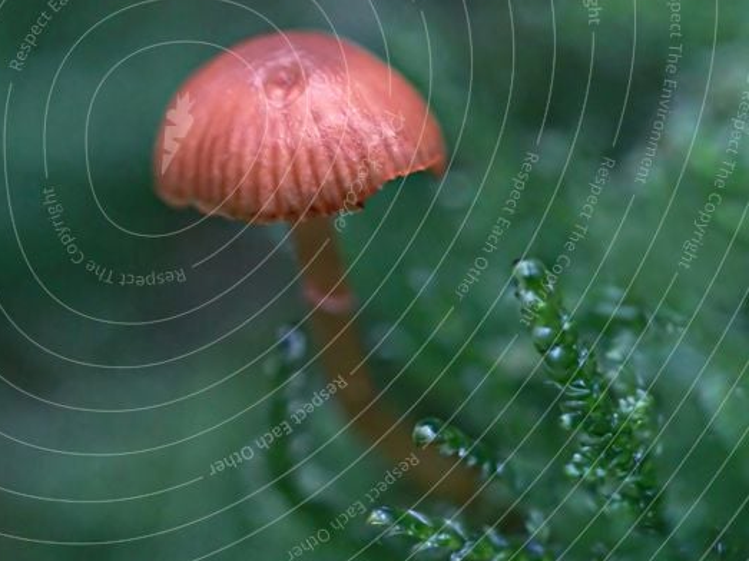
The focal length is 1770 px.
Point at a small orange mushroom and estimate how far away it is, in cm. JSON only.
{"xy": [308, 178], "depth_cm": 9.4}
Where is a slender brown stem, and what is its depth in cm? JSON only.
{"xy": [355, 369], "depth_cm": 10.7}
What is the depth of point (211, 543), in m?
0.108
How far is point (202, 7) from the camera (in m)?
0.120
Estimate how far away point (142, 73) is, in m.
0.117
